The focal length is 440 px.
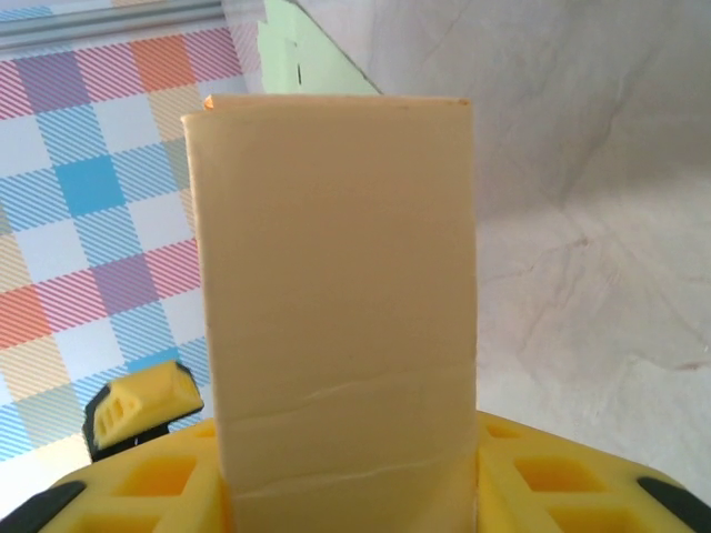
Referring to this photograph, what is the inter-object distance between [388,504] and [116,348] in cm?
79.0

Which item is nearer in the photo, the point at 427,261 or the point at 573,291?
the point at 427,261

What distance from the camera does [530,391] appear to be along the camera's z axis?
234 millimetres

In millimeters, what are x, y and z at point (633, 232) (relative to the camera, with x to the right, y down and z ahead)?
(96, -12, 147)

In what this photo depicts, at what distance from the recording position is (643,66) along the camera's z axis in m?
0.13

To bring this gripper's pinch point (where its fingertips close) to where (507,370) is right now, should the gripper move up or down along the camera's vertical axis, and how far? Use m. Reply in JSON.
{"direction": "down", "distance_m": 0.024}

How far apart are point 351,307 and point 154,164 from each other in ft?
2.59

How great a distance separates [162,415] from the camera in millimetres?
231

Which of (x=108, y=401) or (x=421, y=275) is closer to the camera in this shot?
(x=421, y=275)

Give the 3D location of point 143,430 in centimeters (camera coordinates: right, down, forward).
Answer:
(-11.3, 8.9, 23.7)

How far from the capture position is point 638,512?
0.178 feet

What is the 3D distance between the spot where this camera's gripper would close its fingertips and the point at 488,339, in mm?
184

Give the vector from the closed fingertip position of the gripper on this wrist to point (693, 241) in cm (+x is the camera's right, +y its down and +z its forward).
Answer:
(10.2, -4.3, 3.7)

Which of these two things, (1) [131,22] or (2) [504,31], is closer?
(2) [504,31]

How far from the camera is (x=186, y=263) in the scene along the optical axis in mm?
773

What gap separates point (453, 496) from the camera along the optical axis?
0.230 ft

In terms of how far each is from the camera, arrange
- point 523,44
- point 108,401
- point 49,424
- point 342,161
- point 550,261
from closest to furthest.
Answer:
point 342,161
point 523,44
point 550,261
point 108,401
point 49,424

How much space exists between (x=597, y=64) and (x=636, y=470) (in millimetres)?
129

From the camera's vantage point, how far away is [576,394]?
0.20 m

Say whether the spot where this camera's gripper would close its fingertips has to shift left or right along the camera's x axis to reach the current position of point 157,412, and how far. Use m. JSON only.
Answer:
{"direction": "left", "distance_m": 0.101}

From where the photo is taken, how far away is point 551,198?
0.582 ft

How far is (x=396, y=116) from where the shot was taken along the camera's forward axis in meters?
0.06

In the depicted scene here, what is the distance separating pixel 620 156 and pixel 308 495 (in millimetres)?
142

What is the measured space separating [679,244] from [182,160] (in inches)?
30.32

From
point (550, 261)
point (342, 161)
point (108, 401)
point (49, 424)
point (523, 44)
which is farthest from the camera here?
point (49, 424)

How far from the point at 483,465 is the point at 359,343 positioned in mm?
27

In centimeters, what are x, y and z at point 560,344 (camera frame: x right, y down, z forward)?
(9.7, 3.5, 20.0)
